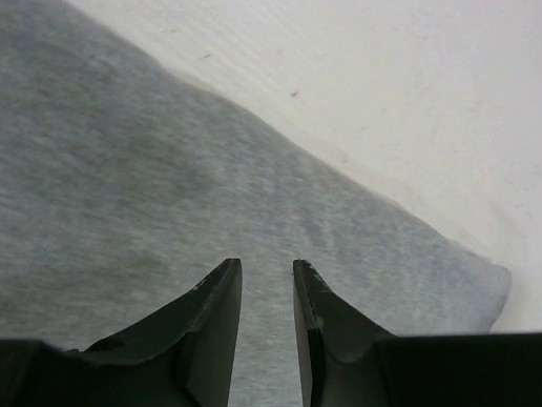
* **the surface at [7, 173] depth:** 5.7 inches
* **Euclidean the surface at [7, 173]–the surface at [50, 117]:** 1.0 inches
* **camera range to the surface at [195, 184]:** 7.5 inches
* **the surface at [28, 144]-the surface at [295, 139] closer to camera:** the surface at [28, 144]
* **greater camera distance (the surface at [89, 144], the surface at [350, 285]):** the surface at [350, 285]
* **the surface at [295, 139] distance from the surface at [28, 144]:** 5.1 inches
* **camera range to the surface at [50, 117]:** 6.0 inches
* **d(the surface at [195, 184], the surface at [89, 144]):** 1.9 inches
